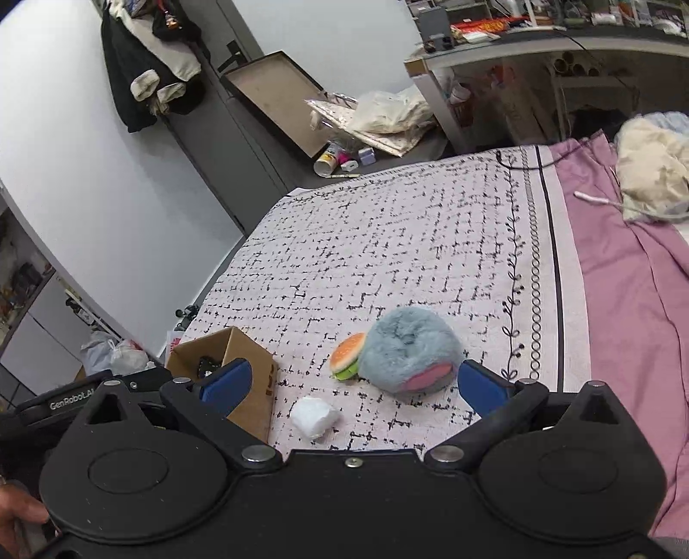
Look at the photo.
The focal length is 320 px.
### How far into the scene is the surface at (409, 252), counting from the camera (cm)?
47.5

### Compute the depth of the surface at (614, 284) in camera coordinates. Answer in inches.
10.8

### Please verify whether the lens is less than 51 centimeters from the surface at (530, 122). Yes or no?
no

